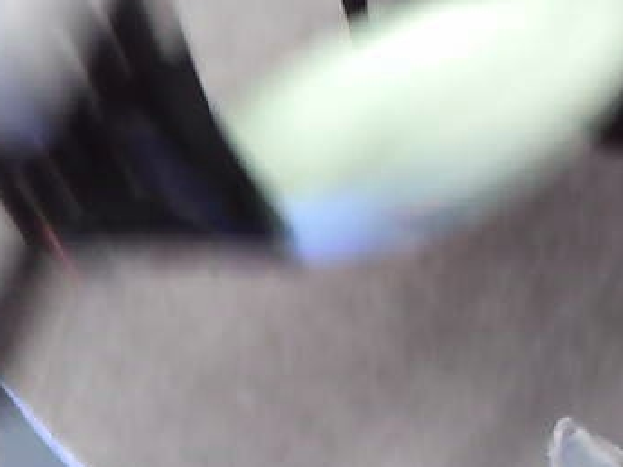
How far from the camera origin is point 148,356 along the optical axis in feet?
1.751

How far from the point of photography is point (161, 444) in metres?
0.485

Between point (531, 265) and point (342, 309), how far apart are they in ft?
0.388

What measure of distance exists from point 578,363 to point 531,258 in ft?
0.256

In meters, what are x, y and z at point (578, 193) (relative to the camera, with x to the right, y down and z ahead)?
(0.168, -0.025, 0.525)

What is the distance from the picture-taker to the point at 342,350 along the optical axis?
0.495 meters

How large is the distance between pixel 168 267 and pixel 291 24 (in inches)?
11.12

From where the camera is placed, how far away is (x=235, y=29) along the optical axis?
2.510 feet

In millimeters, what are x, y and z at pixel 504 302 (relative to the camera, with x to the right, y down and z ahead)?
(115, 41, 487)

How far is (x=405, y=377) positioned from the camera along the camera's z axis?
1.545 ft

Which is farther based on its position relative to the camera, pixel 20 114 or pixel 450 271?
pixel 450 271

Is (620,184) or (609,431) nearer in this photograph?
(609,431)

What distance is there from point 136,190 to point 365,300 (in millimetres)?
271

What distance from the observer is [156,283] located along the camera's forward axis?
1.886ft

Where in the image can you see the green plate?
(445,107)

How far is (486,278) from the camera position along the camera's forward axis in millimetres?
501

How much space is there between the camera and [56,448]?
50.8 cm

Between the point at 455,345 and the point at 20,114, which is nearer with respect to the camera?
the point at 20,114
